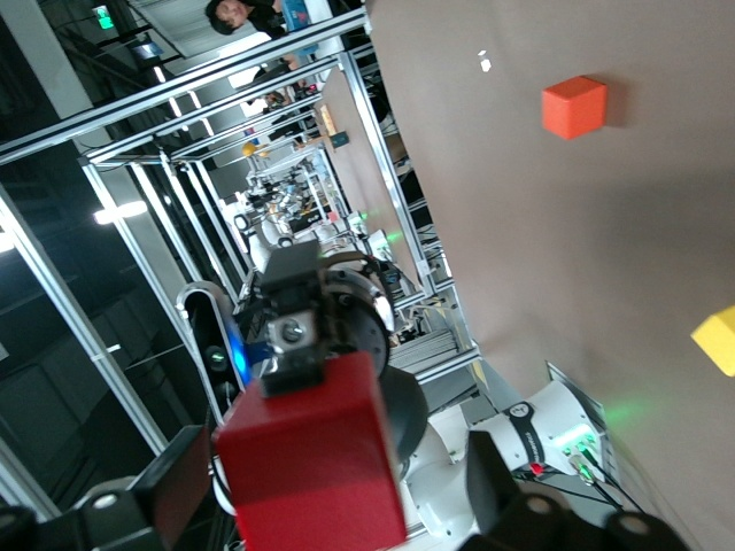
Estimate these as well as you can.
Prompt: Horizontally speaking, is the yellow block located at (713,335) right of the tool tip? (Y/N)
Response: Y.

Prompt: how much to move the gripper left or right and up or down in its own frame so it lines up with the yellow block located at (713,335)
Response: Right 34.6 cm / down 2.7 cm.

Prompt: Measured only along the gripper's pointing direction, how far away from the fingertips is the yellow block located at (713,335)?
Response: 25.8 cm.

